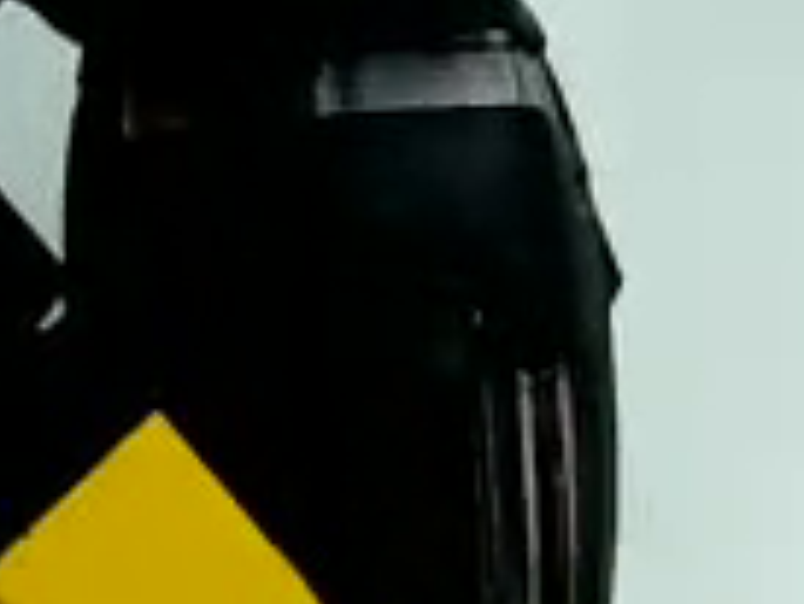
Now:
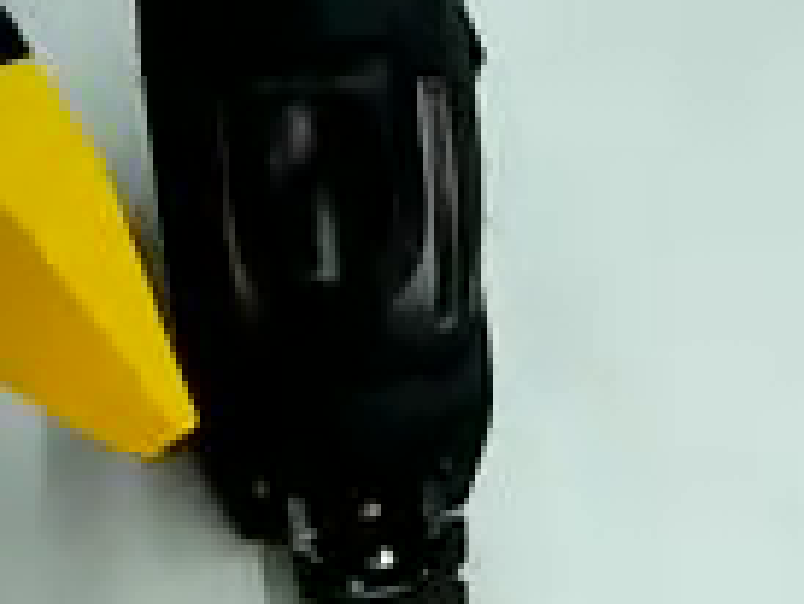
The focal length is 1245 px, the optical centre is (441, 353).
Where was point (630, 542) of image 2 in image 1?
out of view
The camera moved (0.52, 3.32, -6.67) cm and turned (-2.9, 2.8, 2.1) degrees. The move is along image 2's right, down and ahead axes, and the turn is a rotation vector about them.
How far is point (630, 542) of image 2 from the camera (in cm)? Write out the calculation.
In image 1: out of view, so can't triangulate
Depth by eye ≈ 19.6 cm
